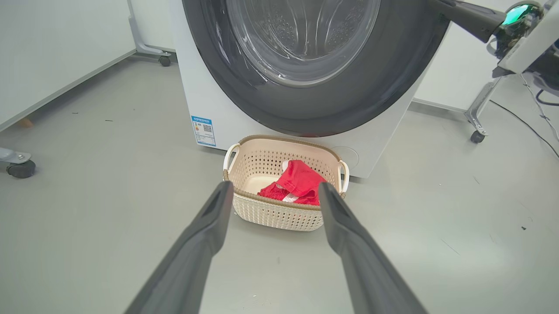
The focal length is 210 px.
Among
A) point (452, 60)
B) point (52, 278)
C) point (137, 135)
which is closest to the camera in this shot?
point (52, 278)

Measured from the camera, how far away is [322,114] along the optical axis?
0.50m

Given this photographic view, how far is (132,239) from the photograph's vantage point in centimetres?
43.5

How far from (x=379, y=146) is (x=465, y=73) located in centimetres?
70.5

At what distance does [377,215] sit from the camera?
1.914 feet

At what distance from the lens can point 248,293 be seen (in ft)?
1.37

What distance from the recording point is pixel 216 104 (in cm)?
58.1

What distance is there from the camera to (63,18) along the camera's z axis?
0.72m

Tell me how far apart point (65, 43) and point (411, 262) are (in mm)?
1328

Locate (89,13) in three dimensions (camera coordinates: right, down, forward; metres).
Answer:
(-0.765, -0.619, 0.810)

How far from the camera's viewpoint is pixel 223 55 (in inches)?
18.81

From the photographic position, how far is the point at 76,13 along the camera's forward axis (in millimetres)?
758

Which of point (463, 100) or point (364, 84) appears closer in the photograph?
point (364, 84)

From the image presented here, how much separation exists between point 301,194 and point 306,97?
222 mm

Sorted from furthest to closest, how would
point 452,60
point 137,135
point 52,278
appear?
point 452,60, point 137,135, point 52,278

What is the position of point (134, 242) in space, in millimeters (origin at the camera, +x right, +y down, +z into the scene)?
(-300, 156, 433)

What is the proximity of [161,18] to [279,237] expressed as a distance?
1150 millimetres

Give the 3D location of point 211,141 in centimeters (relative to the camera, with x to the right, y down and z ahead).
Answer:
(-21.0, -7.8, 65.6)

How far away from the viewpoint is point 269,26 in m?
0.47

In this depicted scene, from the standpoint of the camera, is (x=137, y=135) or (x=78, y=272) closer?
(x=78, y=272)

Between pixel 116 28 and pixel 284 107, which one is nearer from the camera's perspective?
pixel 284 107

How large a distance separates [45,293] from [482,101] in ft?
4.99

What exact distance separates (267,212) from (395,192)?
42.0cm
